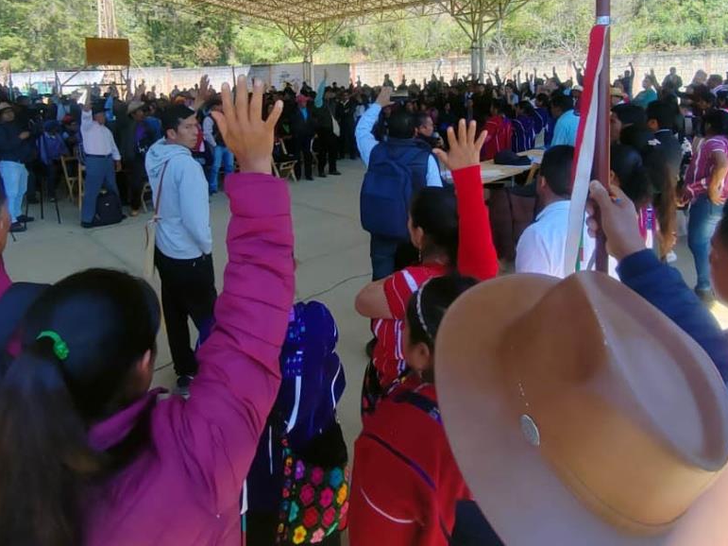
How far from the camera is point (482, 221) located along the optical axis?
2.25 meters

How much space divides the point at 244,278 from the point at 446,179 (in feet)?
11.6

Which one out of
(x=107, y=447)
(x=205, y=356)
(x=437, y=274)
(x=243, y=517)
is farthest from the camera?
(x=437, y=274)

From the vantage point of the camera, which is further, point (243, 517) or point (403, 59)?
point (403, 59)

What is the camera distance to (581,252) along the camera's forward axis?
1939 mm

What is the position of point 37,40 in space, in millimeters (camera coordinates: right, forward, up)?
(-19518, 38443, 13942)

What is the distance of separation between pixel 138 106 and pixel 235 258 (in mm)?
9537

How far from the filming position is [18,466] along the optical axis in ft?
2.87

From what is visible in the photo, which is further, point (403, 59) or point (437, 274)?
point (403, 59)

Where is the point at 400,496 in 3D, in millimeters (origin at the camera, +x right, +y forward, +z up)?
(73, 1346, -440)

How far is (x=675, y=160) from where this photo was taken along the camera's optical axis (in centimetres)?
461

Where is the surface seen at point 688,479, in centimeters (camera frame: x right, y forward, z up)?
(37, 78, -23)

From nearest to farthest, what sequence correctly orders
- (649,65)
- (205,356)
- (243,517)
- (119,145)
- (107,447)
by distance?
(107,447)
(205,356)
(243,517)
(119,145)
(649,65)

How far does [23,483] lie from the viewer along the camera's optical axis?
87 centimetres

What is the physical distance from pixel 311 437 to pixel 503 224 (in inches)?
80.0

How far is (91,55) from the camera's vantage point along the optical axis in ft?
63.7

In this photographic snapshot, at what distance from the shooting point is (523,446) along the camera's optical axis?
90cm

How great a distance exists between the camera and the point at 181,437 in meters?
1.02

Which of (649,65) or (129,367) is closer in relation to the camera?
(129,367)

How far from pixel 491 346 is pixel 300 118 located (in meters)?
9.80

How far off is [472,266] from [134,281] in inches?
52.7

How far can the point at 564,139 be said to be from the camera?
5200 mm

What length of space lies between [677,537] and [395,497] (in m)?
0.61
